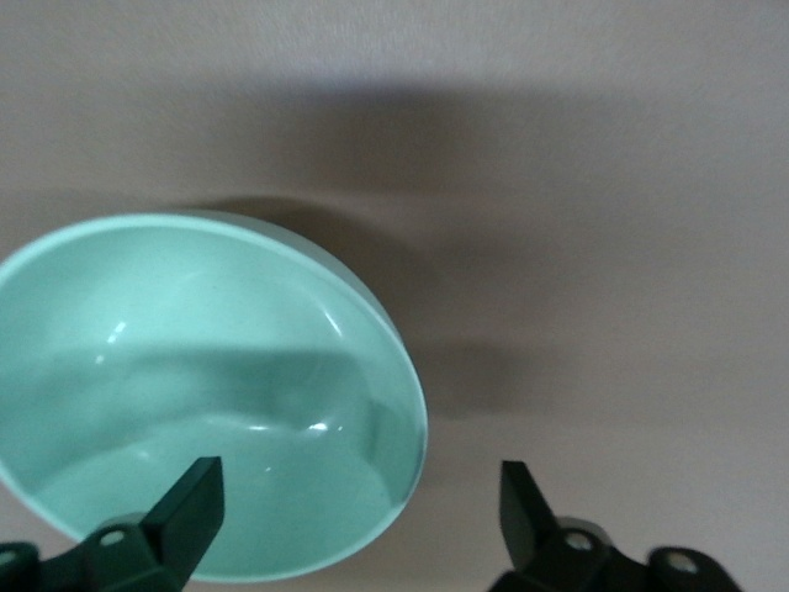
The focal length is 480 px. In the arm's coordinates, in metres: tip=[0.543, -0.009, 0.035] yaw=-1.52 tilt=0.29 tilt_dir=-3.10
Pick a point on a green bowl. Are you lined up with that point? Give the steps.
Green bowl: at (168, 339)
Spot straight below the gripper: (367, 448)
Gap right in the picture ≈ -0.074 m
Gap up in the picture ≈ 0.036 m
Picture right, in the arm's axes = (cos(yaw), sin(yaw)) = (cos(-1.52), sin(-1.52)) = (0.051, -0.999)
Picture up, in the arm's axes = (-sin(yaw), cos(yaw)) = (0.999, 0.051)
Move = gap right × picture right + gap up × picture up = -0.074 × (0.051, -0.999) + 0.036 × (0.999, 0.051) = (0.032, 0.076) m
Goal = tip + move = (0.543, -0.009) + (0.032, 0.076) = (0.575, 0.067) m
Distance to move = √(0.032² + 0.076²) = 0.082 m
Lined up (within 0.02 m)? 0.082 ≥ 0.02, so no
